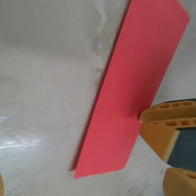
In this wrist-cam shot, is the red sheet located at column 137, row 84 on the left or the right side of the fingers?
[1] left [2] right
2
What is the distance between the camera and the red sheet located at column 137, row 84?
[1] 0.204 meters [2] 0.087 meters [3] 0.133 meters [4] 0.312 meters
1
